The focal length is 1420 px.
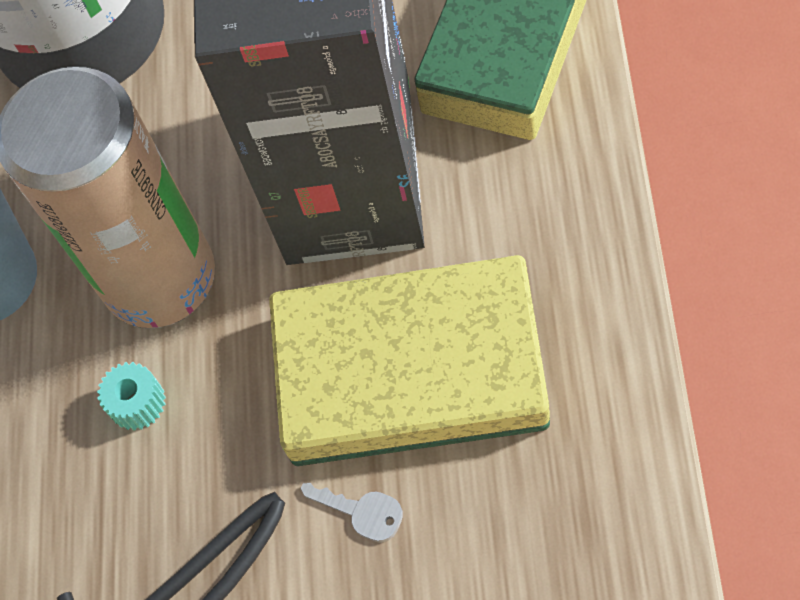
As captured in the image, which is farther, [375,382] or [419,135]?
[419,135]

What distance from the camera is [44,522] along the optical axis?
0.60m

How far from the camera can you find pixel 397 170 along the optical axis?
570 mm

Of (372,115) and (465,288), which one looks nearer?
(372,115)

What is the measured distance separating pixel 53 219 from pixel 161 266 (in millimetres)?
59

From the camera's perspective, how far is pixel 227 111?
20.55 inches

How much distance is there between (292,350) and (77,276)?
12.1 centimetres

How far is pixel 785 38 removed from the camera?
4.906ft

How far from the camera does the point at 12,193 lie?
26.46 inches

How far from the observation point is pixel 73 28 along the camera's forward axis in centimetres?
64.4

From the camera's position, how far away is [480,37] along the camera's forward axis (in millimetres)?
642

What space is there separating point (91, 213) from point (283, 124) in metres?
0.08

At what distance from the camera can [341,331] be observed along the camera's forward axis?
59.4cm

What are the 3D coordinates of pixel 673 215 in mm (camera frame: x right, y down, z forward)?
(274, -85, 1425)

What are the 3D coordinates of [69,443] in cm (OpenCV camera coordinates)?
(-14.3, 6.2, 61.5)
